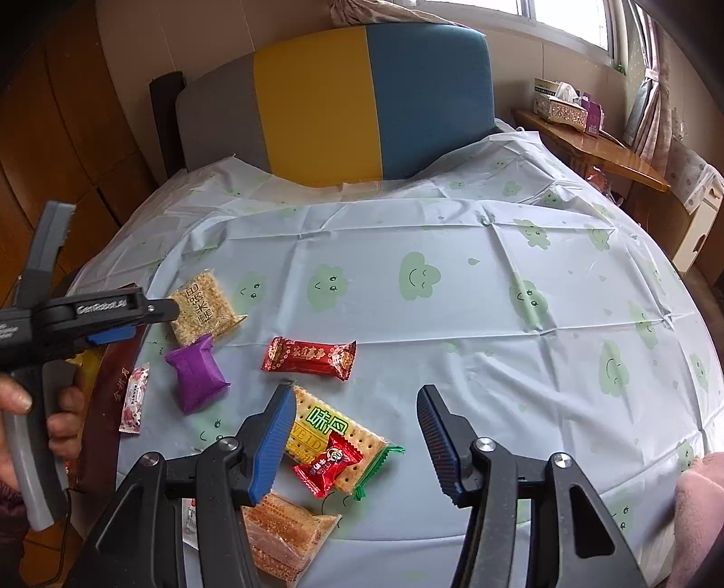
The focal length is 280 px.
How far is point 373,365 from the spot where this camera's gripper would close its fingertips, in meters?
0.11

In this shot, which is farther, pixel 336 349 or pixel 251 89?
pixel 251 89

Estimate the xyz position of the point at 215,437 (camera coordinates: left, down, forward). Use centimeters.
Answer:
(12.3, 10.7, 20.5)

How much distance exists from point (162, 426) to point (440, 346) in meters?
0.28

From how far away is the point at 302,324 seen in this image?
0.27 metres

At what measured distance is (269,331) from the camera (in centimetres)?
27.0

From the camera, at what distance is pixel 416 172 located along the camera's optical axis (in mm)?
785

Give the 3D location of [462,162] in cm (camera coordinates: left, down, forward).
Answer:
(-30.7, -44.2, 67.1)

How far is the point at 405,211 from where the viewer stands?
36.0cm

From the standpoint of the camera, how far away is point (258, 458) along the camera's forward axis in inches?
2.73

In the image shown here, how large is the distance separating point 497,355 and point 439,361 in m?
0.06

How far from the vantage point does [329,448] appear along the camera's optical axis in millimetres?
171

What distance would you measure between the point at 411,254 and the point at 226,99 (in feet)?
2.96

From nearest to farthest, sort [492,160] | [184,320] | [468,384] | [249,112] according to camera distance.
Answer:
[468,384] → [184,320] → [492,160] → [249,112]

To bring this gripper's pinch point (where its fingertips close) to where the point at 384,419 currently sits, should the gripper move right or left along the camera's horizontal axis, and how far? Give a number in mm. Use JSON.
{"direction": "right", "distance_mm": 21}

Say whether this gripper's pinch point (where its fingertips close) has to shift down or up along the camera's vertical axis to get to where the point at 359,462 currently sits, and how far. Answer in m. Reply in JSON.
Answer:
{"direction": "down", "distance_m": 0.061}

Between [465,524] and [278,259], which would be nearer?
[465,524]

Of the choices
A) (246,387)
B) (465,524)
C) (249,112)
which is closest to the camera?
(465,524)

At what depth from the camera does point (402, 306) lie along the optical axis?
0.882 feet

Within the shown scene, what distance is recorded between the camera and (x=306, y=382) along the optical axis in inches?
9.18

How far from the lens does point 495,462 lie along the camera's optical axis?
0.06 metres

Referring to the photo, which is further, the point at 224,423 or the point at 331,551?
the point at 224,423

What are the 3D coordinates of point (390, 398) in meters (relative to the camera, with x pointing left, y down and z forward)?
(-0.028, 0.066, 0.215)

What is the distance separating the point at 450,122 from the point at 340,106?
336 mm

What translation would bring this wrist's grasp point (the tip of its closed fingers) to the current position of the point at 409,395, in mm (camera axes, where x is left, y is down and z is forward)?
(-42, 27, 85)

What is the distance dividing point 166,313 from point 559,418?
33.7cm

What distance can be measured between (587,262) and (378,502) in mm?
367
